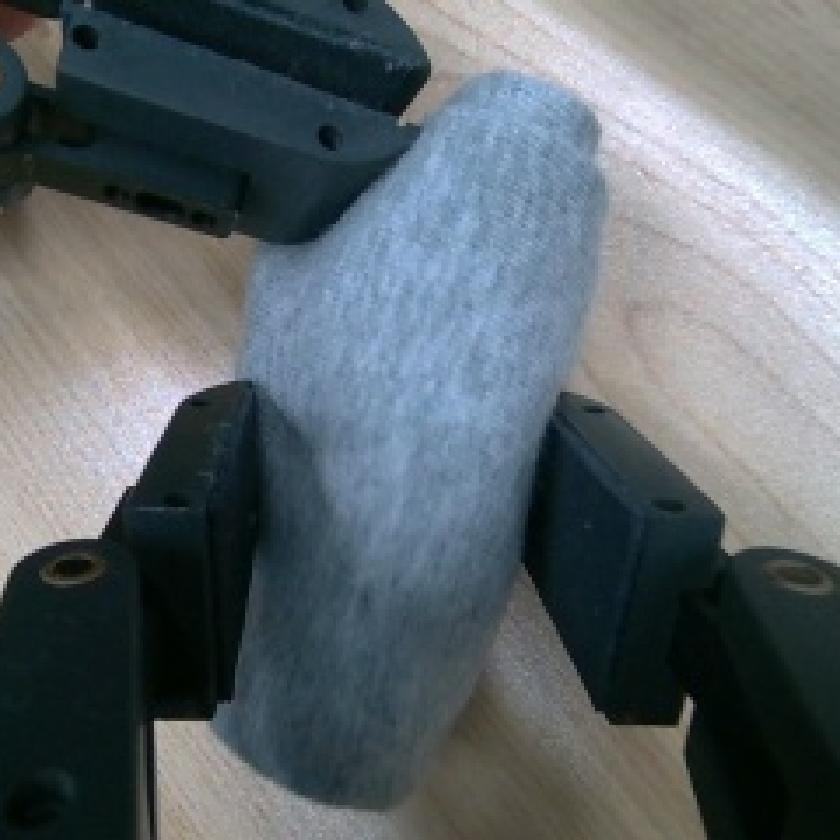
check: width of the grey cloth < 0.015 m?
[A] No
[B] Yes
[A] No
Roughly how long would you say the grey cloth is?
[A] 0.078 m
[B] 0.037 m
[A] 0.078 m
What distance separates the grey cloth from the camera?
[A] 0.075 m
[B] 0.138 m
[A] 0.075 m
